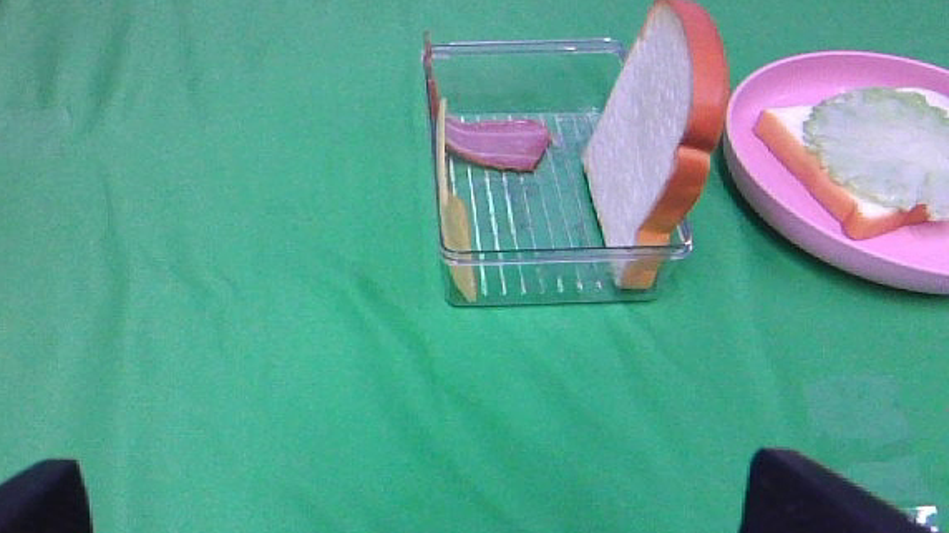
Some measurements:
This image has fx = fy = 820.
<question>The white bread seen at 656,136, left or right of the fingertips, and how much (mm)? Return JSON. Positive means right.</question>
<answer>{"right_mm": 128}</answer>
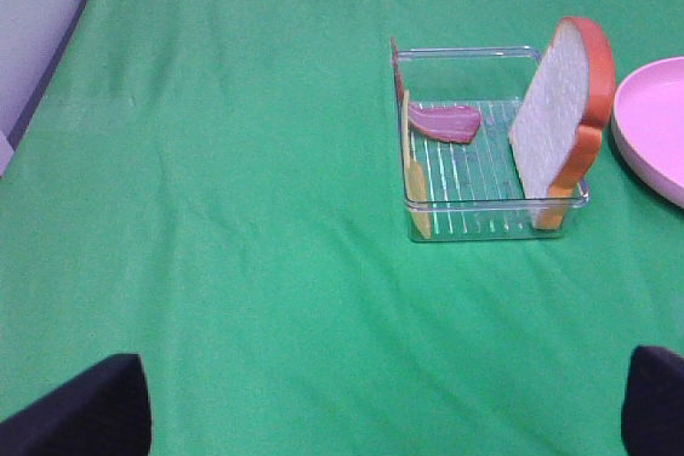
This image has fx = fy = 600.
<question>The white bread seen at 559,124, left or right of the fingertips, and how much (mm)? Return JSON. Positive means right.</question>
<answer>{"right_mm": 128}</answer>
